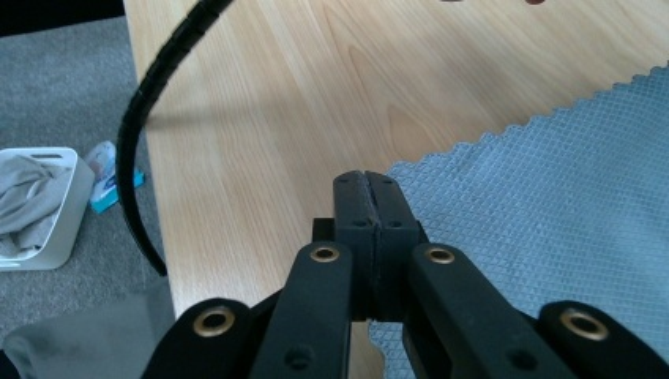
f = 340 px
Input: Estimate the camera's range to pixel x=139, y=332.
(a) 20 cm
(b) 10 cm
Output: a
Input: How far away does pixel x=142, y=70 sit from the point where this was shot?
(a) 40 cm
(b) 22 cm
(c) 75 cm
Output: b
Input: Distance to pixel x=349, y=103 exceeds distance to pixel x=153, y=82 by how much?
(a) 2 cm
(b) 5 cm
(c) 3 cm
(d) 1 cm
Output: c
